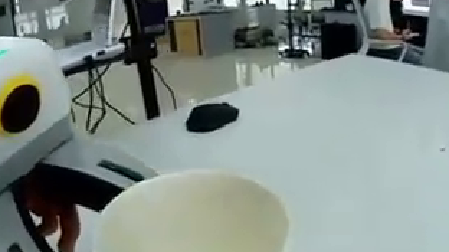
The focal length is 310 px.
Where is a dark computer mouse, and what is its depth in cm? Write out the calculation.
Position in the image: (209, 117)
Edges: (187, 119), (238, 115)
Size in pixels = √((238 − 187)² + (119 − 115)²) = 51 px
True size ≈ 9.4 cm
Distance = focal length × true size ÷ size in pixels = 310 × 9.4 ÷ 51 = 57.1 cm
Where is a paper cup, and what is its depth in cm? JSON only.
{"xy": [189, 244], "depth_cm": 12.0}
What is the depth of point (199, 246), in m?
0.120
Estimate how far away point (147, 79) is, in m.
0.723
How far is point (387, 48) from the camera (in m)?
1.738
